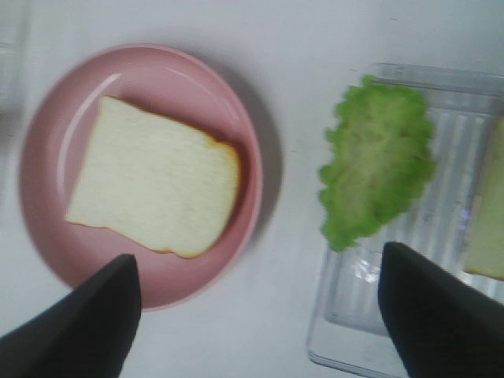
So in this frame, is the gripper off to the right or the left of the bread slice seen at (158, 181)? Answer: right
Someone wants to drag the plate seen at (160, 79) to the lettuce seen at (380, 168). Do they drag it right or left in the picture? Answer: right
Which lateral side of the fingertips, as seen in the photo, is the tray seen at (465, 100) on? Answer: right
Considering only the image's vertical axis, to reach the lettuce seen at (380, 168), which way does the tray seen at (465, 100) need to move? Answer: down
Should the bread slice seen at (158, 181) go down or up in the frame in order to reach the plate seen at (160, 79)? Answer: up
